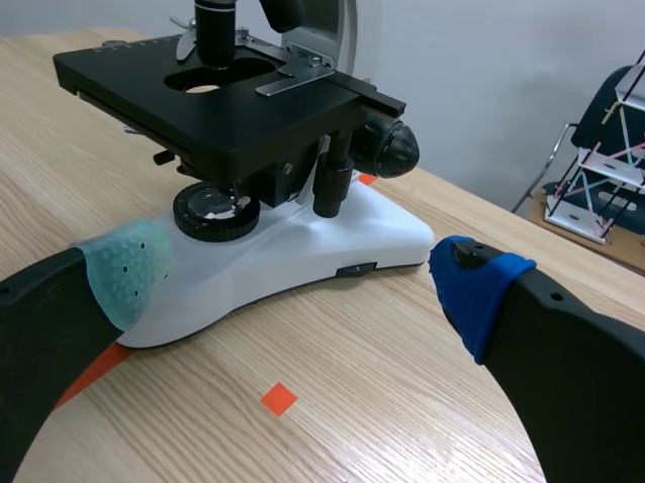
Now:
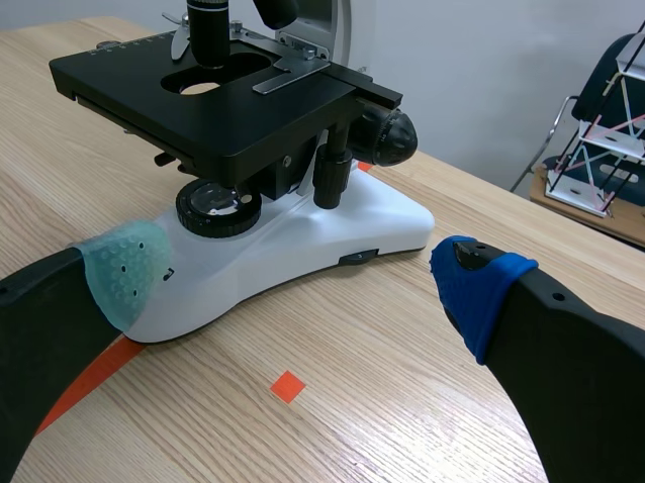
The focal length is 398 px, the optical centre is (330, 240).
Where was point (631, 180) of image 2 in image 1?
[629, 208]
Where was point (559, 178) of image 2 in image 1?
[558, 203]
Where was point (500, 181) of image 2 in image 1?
[501, 203]
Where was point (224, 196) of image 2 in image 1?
[223, 201]
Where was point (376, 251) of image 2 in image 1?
[374, 264]
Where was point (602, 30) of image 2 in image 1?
[600, 61]
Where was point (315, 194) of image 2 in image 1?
[315, 202]
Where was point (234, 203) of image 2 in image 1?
[232, 208]
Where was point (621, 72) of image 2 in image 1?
[620, 101]
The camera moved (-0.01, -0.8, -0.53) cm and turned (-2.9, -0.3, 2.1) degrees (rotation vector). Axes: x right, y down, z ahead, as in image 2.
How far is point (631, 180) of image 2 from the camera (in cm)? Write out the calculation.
Same point in image 1: (629, 208)
Lens distortion: too large to triangulate
Depth by eye ≈ 111.1 cm
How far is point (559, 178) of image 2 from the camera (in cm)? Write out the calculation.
Same point in image 1: (558, 203)
Lens distortion: small
Corrected for the turn = (558, 203) rotated by (2.9, 0.3, -2.1) degrees = (560, 174)
Parallax in y = 174 − 178 = -4 px, too small to triangulate
Depth by eye ≈ 105.7 cm
